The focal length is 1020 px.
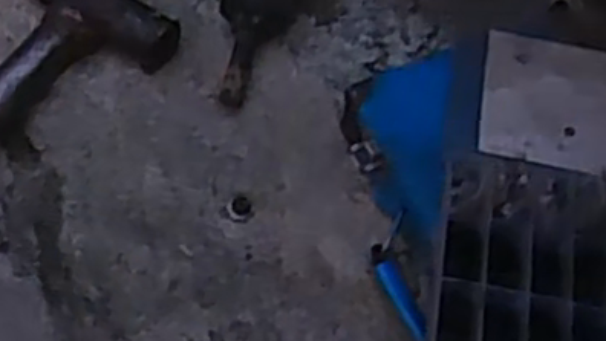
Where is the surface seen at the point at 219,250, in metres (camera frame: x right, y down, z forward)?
(-0.057, 0.054, 0.690)

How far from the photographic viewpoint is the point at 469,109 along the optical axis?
71.3 cm

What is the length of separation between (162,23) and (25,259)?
0.630ft

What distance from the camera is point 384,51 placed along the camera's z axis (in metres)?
0.784

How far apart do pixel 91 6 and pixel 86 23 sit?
0.040ft

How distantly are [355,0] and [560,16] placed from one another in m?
0.155

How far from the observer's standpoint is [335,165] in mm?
725

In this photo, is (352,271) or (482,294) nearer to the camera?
(482,294)

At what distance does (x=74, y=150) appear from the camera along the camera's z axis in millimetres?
724

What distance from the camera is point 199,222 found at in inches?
27.30

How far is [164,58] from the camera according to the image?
2.444ft

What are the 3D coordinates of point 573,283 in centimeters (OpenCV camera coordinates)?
(15.3, 6.5, 60.7)

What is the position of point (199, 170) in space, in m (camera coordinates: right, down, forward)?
(-0.072, 0.000, 0.707)

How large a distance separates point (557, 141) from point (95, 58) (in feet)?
1.078

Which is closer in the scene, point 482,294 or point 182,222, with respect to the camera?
point 482,294

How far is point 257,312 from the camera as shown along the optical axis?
681 mm

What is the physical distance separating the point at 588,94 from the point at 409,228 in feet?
0.533

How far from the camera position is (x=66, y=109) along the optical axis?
0.734m

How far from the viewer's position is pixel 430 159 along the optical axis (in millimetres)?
650

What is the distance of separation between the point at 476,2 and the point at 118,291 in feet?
1.156
